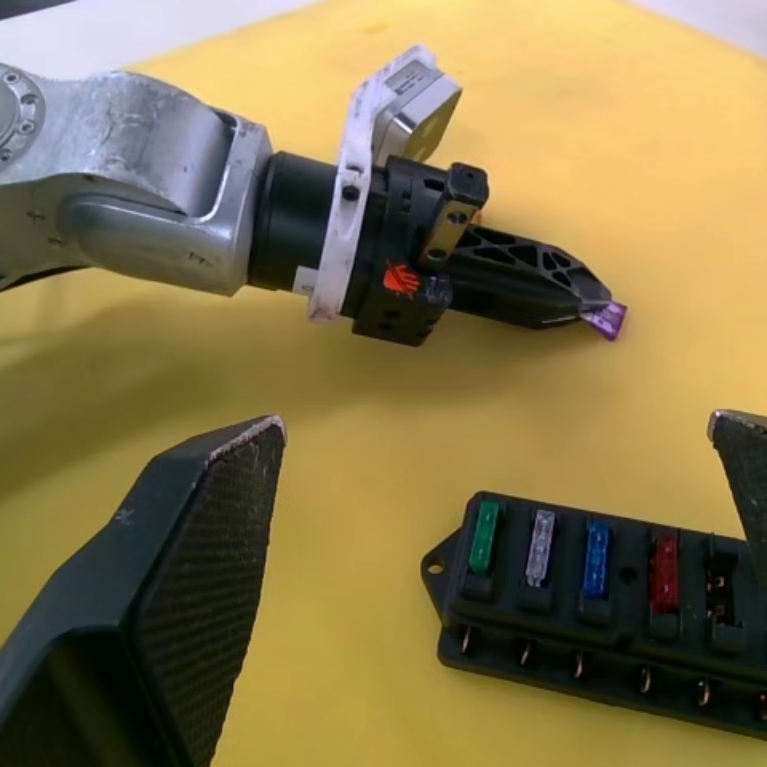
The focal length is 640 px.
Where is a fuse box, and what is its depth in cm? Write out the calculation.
Location: (623, 617)
Edges: (596, 700), (637, 521)
Size in the image = √((637 - 596)² + (700 - 521)²) = 184 px
Real size ≈ 4.9 cm
Distance from the camera = focal length × real size / size in the image = 640 × 4.9 / 184 = 17.0 cm
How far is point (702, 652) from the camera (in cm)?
15.9
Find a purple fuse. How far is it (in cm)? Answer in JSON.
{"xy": [606, 320], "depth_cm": 25.8}
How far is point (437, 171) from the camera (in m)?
0.23
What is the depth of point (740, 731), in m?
0.16
